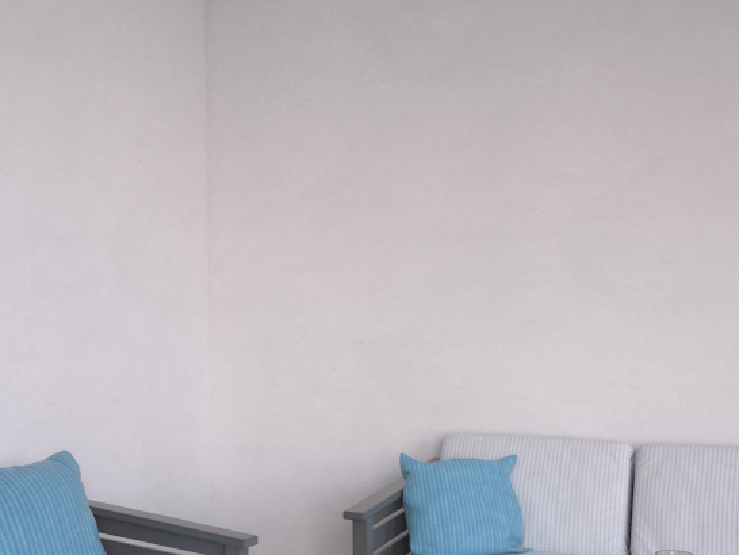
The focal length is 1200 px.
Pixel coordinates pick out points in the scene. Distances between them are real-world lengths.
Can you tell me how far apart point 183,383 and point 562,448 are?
151 centimetres

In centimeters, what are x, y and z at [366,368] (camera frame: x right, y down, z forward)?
(-1, 35, 461)

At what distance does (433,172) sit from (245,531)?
5.35 ft

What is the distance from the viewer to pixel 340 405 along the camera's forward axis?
4.65m

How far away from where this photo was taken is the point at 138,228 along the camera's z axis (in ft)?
14.5

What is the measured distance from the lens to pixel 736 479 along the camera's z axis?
385 centimetres

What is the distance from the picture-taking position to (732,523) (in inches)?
150

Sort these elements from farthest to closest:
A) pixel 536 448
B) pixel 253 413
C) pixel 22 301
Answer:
pixel 253 413
pixel 536 448
pixel 22 301

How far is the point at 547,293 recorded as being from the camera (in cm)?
433

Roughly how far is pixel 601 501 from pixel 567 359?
546 mm

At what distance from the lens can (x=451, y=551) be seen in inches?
152

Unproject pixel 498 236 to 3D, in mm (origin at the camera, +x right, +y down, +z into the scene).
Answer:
(465, -150, 4395)

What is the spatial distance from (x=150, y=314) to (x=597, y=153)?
5.69ft

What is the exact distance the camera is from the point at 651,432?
419 centimetres

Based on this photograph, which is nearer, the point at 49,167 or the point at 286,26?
the point at 49,167

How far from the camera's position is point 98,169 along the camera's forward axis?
165 inches

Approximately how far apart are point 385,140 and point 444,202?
340mm

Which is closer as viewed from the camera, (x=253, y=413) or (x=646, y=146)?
(x=646, y=146)

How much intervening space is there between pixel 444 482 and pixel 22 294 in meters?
1.51

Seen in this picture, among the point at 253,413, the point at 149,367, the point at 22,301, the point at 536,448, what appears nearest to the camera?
the point at 22,301

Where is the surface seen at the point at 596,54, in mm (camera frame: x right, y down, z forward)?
(785, -775, 4250)

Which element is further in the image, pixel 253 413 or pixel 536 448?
pixel 253 413

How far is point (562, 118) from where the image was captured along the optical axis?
4.30 meters
